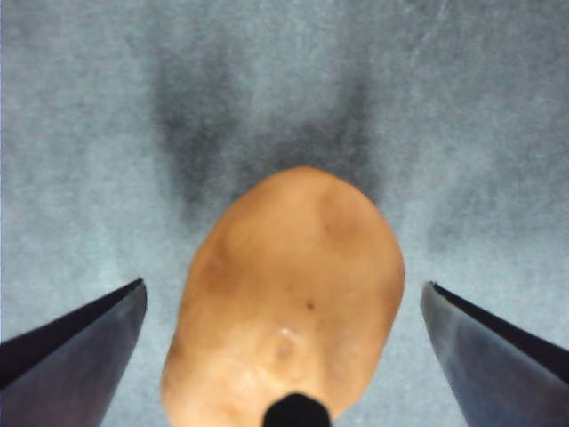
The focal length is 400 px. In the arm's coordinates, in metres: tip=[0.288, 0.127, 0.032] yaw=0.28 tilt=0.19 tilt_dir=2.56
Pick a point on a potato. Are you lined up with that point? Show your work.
Potato: at (289, 294)
Going straight down, the gripper lands at: (291, 289)
Offset right in the picture ≈ 0.002 m
Offset up in the picture ≈ 0.012 m
Picture right, in the arm's axes = (cos(yaw), sin(yaw)) = (cos(0.28), sin(0.28)) = (0.961, 0.276)
Picture up, in the arm's axes = (-sin(yaw), cos(yaw)) = (-0.276, 0.961)
Move = offset right · picture right + offset up · picture up = 0.002 · (0.961, 0.276) + 0.012 · (-0.276, 0.961) = (-0.001, 0.012) m
Goal = tip + move = (0.288, 0.127) + (-0.001, 0.012) = (0.287, 0.139) m
Length of the move = √((-0.001)² + 0.012²) = 0.012 m
Lined up (within 0.02 m)? 0.012 < 0.02, so yes
